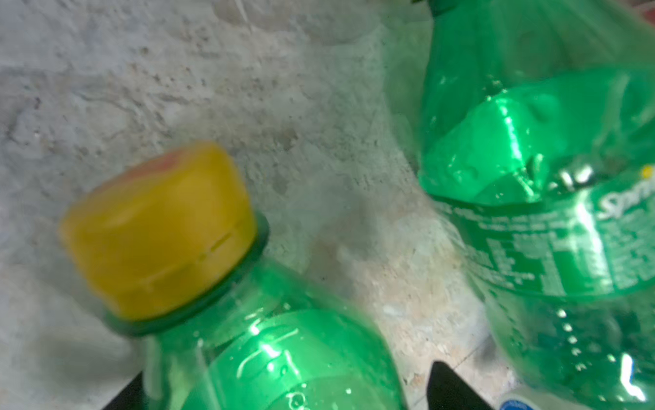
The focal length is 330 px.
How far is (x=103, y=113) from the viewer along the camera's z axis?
7.4 cm

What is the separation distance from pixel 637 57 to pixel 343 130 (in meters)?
0.07

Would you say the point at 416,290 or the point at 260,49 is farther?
the point at 416,290

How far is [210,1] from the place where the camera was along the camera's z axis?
7.8cm

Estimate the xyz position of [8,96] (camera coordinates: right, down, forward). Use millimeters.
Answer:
(-70, -22, 65)

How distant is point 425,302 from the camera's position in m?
0.14

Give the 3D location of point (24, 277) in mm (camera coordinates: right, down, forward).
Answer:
(-75, 17, 75)

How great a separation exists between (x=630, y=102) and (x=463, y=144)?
0.03 meters

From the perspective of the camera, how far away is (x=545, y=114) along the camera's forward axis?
0.07 m

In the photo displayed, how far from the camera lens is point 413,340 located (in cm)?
14.7

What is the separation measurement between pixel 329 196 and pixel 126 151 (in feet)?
0.20

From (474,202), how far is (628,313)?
46 mm

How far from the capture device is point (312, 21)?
0.09 meters

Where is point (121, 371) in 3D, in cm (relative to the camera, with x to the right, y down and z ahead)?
(-6.1, 4.5, 9.3)

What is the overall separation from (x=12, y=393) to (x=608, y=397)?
16.8 centimetres

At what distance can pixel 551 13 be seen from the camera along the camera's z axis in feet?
0.24

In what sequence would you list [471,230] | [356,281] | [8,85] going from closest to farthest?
[8,85] < [471,230] < [356,281]

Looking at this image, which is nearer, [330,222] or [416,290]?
[330,222]

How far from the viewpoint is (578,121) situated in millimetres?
73

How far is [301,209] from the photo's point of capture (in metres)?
0.10

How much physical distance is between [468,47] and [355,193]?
51mm

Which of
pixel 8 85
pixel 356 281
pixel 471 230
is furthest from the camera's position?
pixel 356 281

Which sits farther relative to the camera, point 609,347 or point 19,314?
point 609,347
